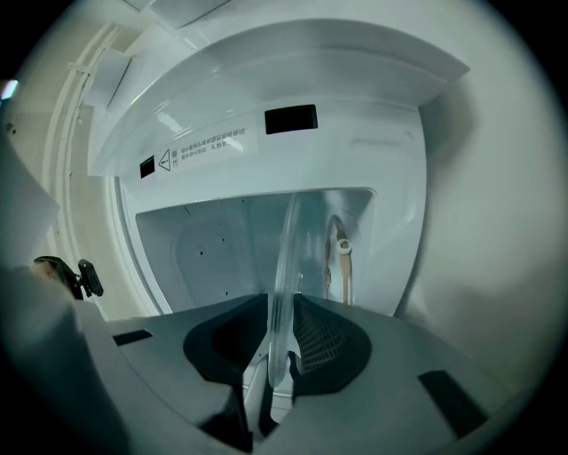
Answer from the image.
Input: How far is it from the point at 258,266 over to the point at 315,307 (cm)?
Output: approximately 30.2cm
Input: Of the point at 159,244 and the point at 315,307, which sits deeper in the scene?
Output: the point at 159,244
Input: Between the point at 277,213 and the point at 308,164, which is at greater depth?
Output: the point at 277,213
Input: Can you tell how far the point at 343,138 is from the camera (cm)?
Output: approximately 4.7cm
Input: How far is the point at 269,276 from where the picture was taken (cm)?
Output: approximately 36.7cm
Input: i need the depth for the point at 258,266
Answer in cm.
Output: approximately 36.2cm
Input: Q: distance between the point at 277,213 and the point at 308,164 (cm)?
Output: approximately 26.5cm
